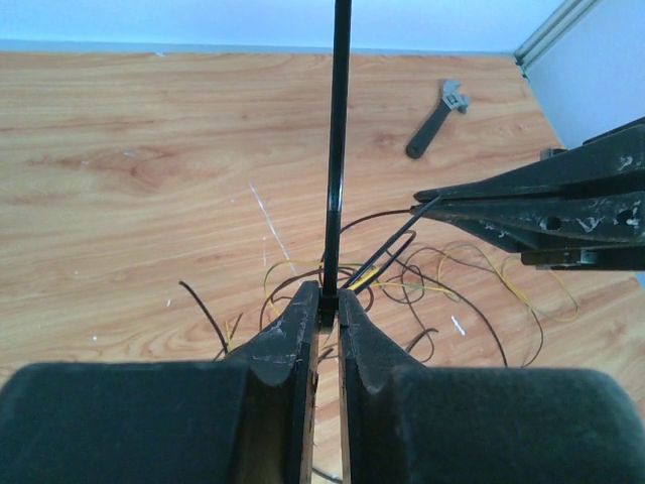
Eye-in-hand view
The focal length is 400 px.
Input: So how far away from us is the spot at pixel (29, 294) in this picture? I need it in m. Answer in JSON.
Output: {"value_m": 0.325}
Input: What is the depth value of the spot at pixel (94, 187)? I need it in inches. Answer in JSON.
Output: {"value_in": 14.8}
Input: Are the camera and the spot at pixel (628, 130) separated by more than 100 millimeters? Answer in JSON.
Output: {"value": true}
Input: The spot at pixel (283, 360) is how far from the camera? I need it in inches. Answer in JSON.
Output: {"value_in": 3.1}
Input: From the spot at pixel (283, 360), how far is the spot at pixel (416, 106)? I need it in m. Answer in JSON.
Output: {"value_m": 0.573}
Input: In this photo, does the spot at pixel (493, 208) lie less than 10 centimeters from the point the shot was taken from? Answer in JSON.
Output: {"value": false}
